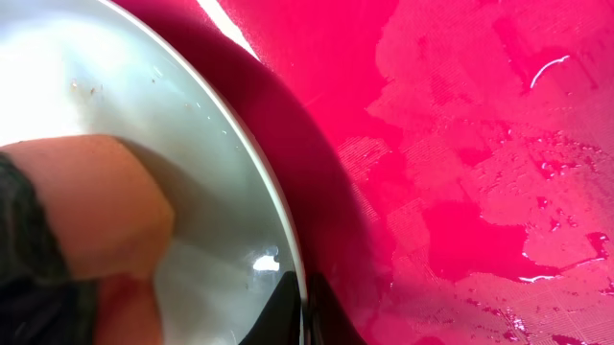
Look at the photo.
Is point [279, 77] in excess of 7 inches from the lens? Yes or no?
No.
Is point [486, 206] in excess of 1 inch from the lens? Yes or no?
Yes.
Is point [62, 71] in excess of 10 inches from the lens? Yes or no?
No.
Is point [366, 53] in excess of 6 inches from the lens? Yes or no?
No.
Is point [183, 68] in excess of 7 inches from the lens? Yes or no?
No.
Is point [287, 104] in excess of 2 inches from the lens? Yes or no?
Yes.
